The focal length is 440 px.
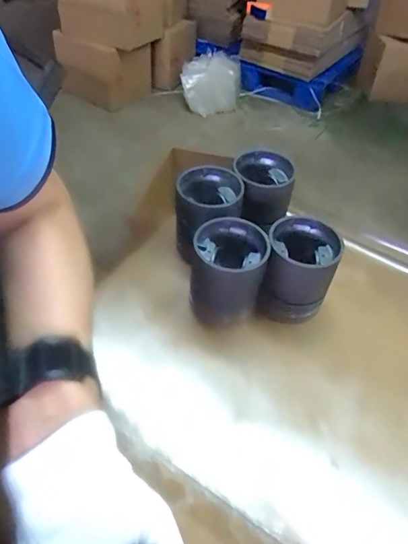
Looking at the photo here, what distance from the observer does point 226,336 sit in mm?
562

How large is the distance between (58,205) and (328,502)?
15.18 inches

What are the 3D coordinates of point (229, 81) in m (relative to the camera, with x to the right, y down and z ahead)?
(0.152, -1.147, 2.633)

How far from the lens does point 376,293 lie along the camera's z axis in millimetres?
633

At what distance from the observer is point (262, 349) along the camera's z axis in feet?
1.826

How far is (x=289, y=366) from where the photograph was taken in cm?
54.3

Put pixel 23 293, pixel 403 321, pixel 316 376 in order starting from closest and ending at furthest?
pixel 23 293, pixel 316 376, pixel 403 321

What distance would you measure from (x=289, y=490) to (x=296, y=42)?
2.666 metres

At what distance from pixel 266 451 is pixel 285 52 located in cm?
266.8

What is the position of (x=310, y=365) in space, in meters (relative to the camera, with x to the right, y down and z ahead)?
(0.135, 0.118, 0.551)

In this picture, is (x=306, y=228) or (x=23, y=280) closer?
(x=23, y=280)

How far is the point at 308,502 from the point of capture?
43.6cm

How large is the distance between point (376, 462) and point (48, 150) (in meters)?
0.446

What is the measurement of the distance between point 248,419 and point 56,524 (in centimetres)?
28.2

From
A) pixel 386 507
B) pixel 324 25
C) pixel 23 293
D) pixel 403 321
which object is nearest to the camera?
pixel 23 293

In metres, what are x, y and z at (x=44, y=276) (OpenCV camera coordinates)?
(-0.126, 0.003, 0.347)

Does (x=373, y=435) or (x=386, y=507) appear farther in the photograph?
(x=373, y=435)

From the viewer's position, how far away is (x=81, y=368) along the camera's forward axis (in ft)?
1.039

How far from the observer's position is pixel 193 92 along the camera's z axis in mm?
2660

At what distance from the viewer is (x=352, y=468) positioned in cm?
46.2

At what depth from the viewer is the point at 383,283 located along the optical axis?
638 millimetres

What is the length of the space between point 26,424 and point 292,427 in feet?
1.007

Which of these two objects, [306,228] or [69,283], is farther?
[306,228]
